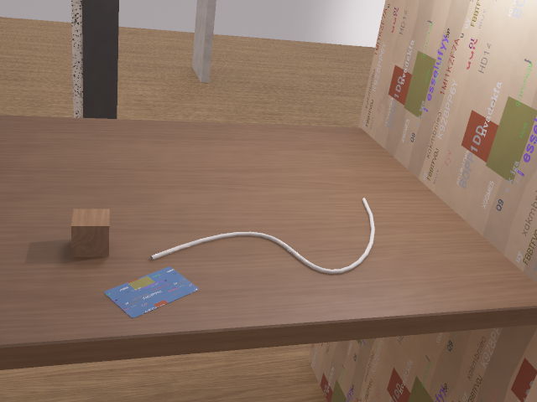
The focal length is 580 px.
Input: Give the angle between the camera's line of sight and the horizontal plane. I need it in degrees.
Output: 26°
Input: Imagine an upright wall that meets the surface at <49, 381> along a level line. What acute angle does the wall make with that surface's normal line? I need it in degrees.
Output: 0°
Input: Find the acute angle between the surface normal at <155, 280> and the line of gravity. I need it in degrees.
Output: 0°
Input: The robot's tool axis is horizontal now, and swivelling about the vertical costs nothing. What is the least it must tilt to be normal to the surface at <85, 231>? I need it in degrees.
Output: 0°
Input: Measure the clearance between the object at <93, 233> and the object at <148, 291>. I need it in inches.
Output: 2.2 inches
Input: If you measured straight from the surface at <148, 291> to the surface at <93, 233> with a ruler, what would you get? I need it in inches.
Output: 3.8 inches
